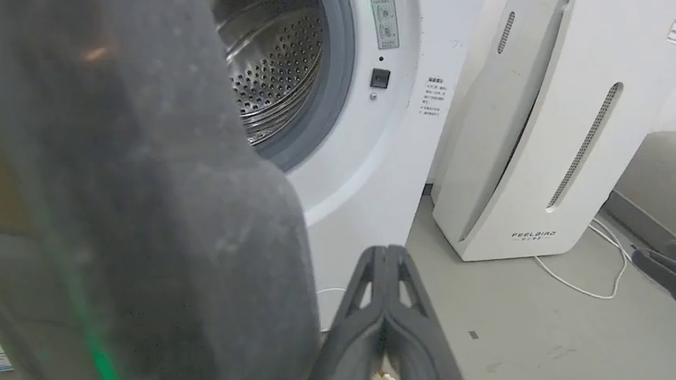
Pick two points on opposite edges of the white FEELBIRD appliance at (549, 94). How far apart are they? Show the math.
Real size ≈ 38.9 cm
Edge pixels: (485, 65), (643, 137)
Apparent size = √((643 - 485)² + (137 - 65)²) = 174 px
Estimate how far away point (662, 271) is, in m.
0.184
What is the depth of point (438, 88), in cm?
47.5
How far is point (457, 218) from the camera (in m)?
1.015
